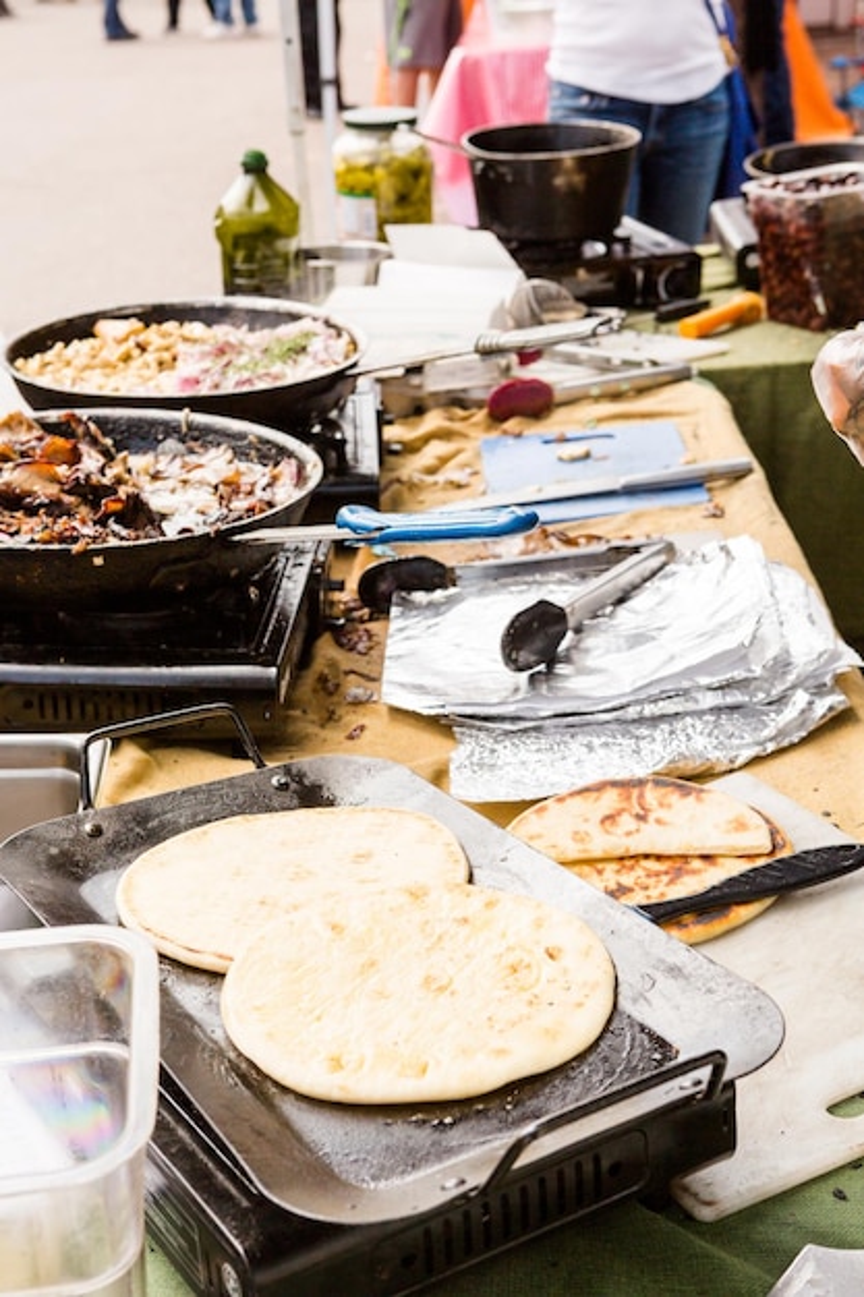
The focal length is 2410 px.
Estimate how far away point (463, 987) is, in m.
1.43
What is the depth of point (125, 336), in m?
2.34
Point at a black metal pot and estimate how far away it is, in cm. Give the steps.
Position in the image: (552, 179)
Opposite edges: (475, 183), (630, 175)
Size in pixels = sqrt((630 - 475)^2 + (183 - 175)^2) = 155 px
Real size: about 17.9 cm
Distance from the camera = focal length * real size / size in pixels = 2410 * 17.9 / 155 = 278.3 cm
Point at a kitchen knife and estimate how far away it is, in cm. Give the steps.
Position in the image: (608, 483)
Opposite edges: (438, 508), (749, 467)
Size in pixels = sqrt((749 - 438)^2 + (508 - 467)^2) = 314 px
Real size: about 29.5 cm
Distance from the camera = focal length * real size / size in pixels = 2410 * 29.5 / 314 = 226.4 cm
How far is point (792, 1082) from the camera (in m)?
1.48
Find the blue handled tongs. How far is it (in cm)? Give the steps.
Position in the image: (400, 527)
Opposite edges: (233, 537), (537, 519)
Size in pixels = sqrt((537 - 233)^2 + (537 - 519)^2) = 305 px
Real size: about 23.2 cm
Distance from the camera = focal length * real size / size in pixels = 2410 * 23.2 / 305 = 183.3 cm
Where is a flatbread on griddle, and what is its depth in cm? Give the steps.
Position in the image: (417, 993)
Opposite edges: (222, 1010), (612, 981)
Size in pixels = sqrt((612 - 222)^2 + (1010 - 981)^2) = 391 px
Real size: about 23.0 cm
Distance from the camera = focal length * real size / size in pixels = 2410 * 23.0 / 391 = 141.8 cm
